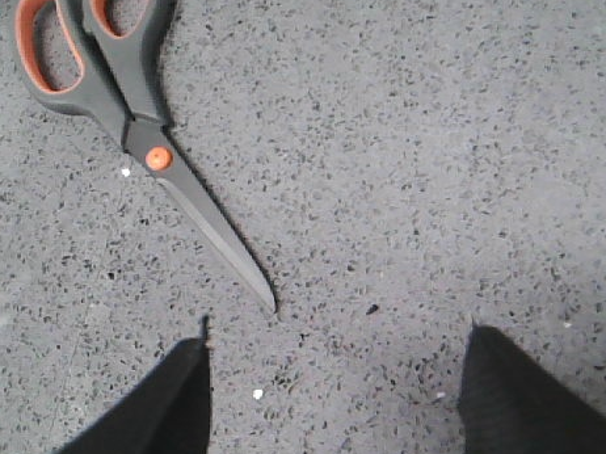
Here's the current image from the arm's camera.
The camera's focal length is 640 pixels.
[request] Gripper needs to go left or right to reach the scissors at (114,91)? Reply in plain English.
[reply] Left, I think.
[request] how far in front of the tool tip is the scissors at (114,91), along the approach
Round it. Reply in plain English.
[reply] 7 inches forward.
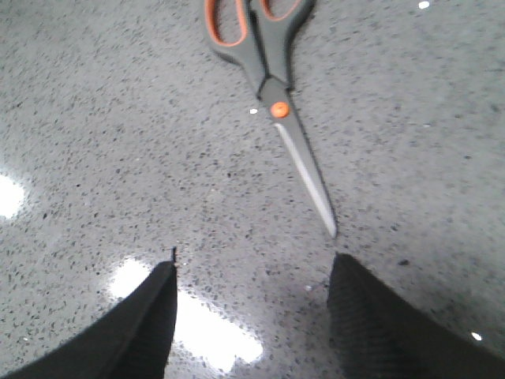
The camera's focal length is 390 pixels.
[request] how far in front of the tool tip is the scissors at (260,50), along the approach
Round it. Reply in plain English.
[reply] 6 inches forward.
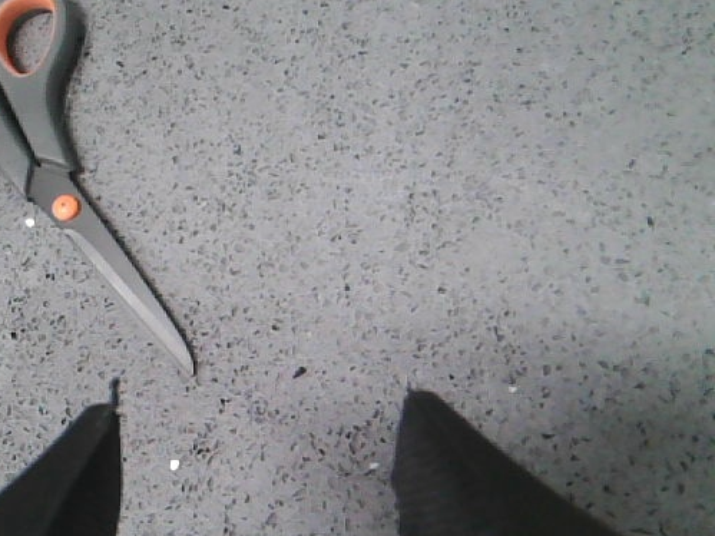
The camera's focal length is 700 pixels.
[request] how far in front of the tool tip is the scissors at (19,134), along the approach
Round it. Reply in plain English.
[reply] 7 inches forward.
